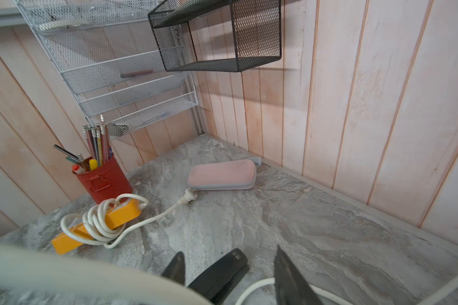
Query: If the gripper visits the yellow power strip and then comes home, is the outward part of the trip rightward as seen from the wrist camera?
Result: No
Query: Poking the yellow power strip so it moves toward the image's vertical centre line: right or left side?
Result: Left
